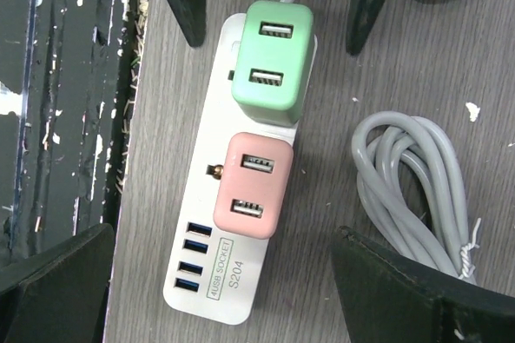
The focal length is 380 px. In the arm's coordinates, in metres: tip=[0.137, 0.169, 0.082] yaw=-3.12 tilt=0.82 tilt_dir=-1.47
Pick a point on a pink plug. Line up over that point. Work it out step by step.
Pink plug: pixel (254, 184)
Going straight down, the gripper lands at: (218, 234)
Offset right in the picture ≈ 0.013 m
Offset up in the picture ≈ 0.020 m
Picture right, in the arm's axes = (cos(yaw), sin(yaw)) = (cos(-3.12), sin(-3.12)) = (-1.000, -0.022)
Picture up, in the arm's axes = (-sin(yaw), cos(yaw)) = (0.022, -1.000)
Move = offset right × picture right + offset up × picture up = 0.013 × (-1.000, -0.022) + 0.020 × (0.022, -1.000) = (-0.013, -0.020) m
Target = tip + move = (0.137, 0.169) + (-0.013, -0.020) = (0.124, 0.149) m
Distance to move = √((-0.013)² + (-0.020)²) = 0.024 m
Lined up already (within 0.02 m)? 0.024 ≥ 0.02, so no
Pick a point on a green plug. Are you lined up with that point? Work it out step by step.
Green plug: pixel (271, 58)
Going straight down, the gripper lands at: (218, 234)
Offset right in the picture ≈ 0.020 m
Offset up in the picture ≈ 0.067 m
Picture right, in the arm's axes = (cos(yaw), sin(yaw)) = (cos(-3.12), sin(-3.12)) = (-1.000, -0.022)
Picture up, in the arm's axes = (-sin(yaw), cos(yaw)) = (0.022, -1.000)
Move = offset right × picture right + offset up × picture up = 0.020 × (-1.000, -0.022) + 0.067 × (0.022, -1.000) = (-0.019, -0.067) m
Target = tip + move = (0.137, 0.169) + (-0.019, -0.067) = (0.118, 0.102) m
Distance to move = √((-0.019)² + (-0.067)²) = 0.070 m
Lined up (within 0.02 m)? 0.070 ≥ 0.02, so no
